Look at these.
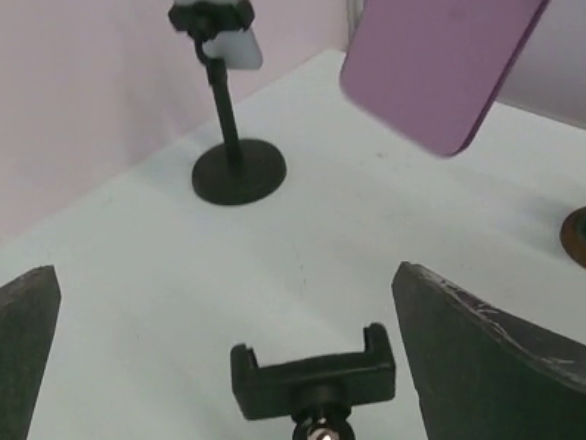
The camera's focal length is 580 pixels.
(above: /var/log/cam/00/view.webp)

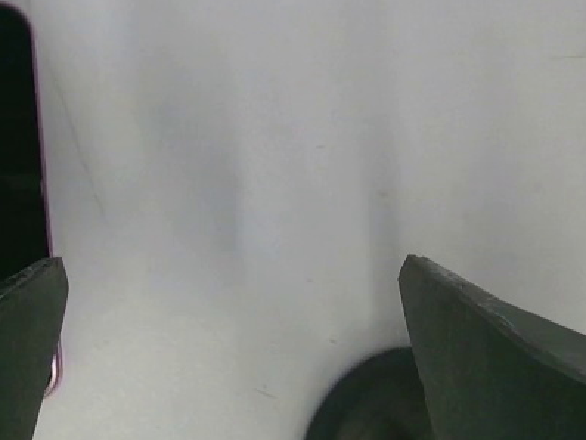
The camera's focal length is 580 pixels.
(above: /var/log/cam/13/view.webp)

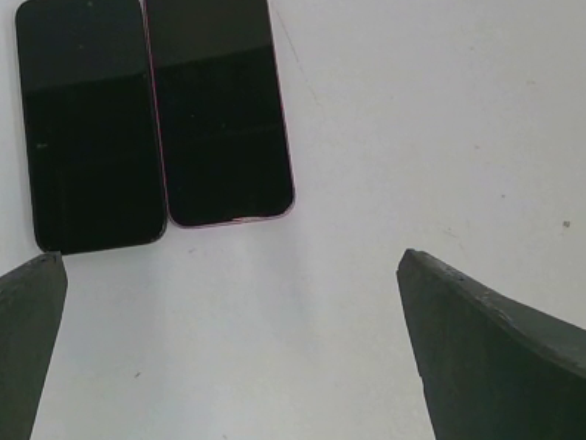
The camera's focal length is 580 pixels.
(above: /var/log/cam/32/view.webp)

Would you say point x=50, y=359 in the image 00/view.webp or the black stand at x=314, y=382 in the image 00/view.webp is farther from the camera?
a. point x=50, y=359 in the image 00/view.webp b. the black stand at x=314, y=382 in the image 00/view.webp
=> b
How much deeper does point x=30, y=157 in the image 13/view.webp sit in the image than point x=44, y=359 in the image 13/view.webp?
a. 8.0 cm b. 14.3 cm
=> a
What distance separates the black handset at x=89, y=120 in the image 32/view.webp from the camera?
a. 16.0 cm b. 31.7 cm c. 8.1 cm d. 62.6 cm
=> b
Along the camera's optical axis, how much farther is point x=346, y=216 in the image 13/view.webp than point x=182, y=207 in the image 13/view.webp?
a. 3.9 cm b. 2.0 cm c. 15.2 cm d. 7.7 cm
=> a
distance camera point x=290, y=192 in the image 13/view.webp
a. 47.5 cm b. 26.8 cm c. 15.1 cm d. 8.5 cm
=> b
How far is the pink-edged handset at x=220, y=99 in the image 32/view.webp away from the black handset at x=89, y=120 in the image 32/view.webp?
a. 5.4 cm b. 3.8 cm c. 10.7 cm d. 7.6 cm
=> d
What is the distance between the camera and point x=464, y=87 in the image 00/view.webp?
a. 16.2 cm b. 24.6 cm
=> b
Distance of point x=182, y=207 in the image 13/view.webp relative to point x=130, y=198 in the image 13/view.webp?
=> 2.3 cm
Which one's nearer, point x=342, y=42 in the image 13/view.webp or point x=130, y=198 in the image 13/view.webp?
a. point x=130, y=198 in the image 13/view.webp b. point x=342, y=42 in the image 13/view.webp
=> a
